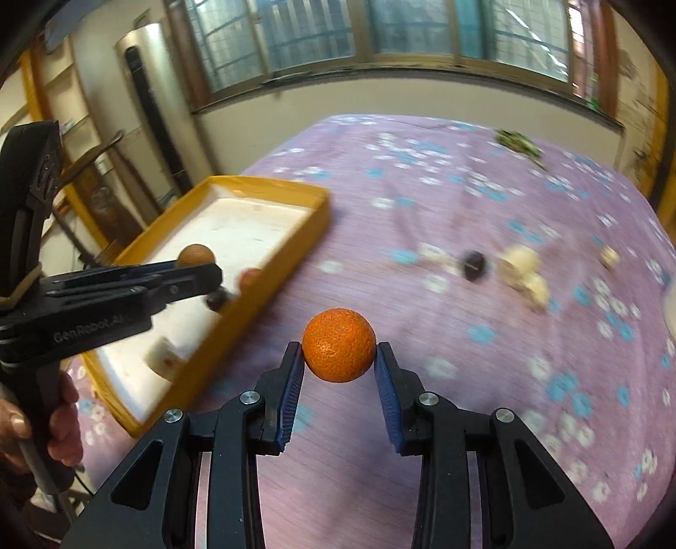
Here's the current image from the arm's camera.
### Grasp planning: width of the brighter orange at (339, 340), in cm?
3.3 centimetres.

